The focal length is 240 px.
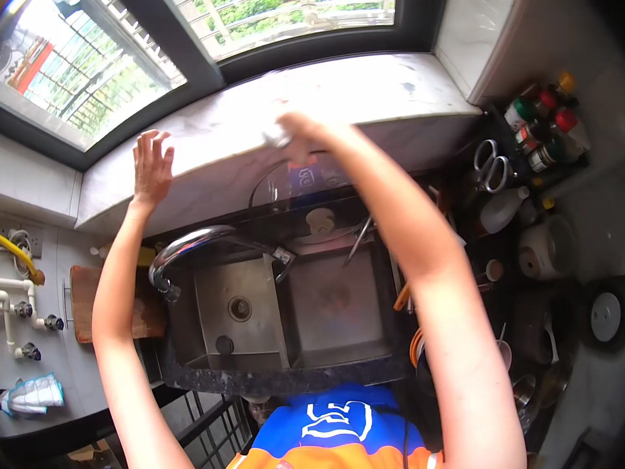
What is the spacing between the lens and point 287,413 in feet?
1.095

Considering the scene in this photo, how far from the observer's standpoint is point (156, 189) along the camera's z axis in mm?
344

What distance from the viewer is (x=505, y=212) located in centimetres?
42.1

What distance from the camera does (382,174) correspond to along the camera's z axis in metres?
0.260

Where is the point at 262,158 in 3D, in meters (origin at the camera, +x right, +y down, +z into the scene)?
(-0.096, -0.146, 0.441)

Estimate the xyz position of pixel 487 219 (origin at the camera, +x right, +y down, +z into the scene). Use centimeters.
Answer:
(42.4, -3.7, 47.1)

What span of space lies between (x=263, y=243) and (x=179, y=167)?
334 mm

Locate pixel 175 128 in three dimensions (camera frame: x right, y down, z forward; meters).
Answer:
(-0.283, -0.223, 0.407)

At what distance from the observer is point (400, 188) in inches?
9.79

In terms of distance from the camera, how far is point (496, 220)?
44.0cm

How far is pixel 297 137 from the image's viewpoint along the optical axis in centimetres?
34.8

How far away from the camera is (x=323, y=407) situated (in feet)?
1.123

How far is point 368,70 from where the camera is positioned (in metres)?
0.368
